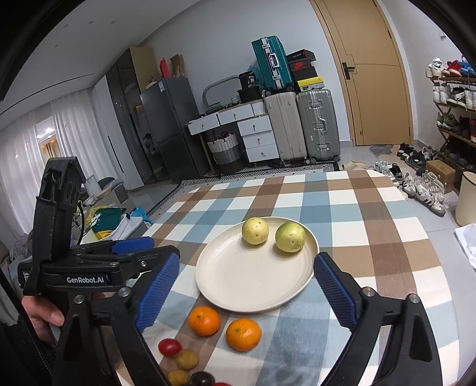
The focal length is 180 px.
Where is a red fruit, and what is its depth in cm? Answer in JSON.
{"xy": [169, 347], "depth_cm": 15.8}
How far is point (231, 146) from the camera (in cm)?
207.6
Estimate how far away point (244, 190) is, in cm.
56.0
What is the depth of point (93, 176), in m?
1.18
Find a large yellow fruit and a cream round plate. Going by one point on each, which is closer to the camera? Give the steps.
Large yellow fruit: at (255, 231), depth ≈ 29.7 cm
Cream round plate: at (240, 276), depth ≈ 26.9 cm
Depths: 26.9 < 29.7
Closer: cream round plate
